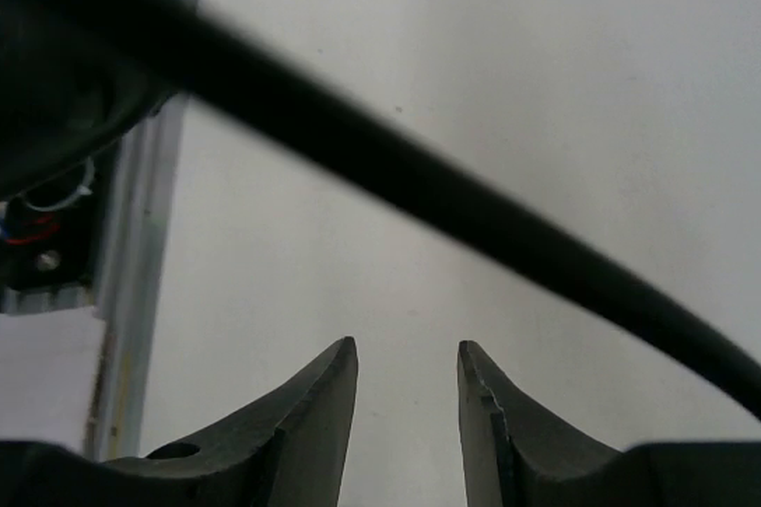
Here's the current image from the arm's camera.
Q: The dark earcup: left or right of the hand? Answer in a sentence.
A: To line up with the dark earcup, the gripper must shift left.
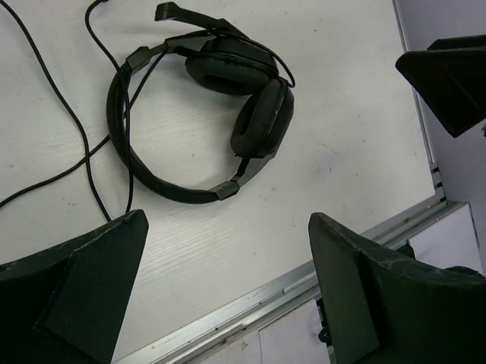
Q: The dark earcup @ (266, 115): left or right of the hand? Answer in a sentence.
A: To line up with the dark earcup @ (266, 115), the gripper must shift right.
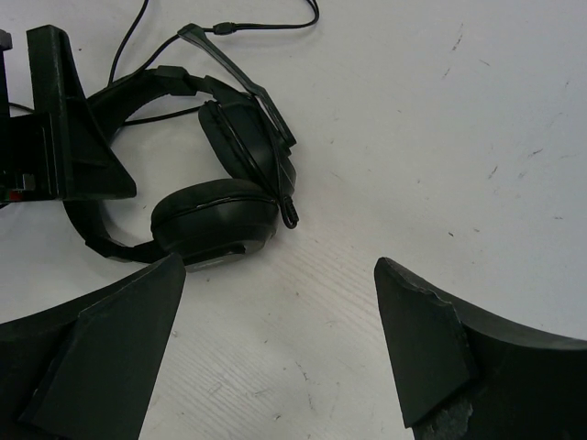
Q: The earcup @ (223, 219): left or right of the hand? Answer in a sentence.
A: To line up with the earcup @ (223, 219), the gripper must shift left.
